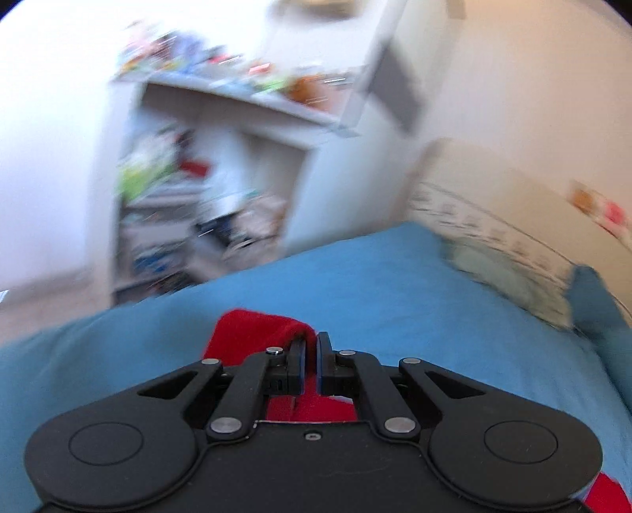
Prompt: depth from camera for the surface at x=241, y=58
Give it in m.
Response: about 0.821 m

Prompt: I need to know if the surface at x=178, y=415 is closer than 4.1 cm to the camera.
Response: no

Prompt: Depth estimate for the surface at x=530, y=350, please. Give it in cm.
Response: about 63.2 cm

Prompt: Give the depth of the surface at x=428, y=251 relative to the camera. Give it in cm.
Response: about 111.0 cm

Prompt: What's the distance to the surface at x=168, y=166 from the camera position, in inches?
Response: about 30.3 in

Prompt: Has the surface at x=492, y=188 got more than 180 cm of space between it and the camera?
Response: no

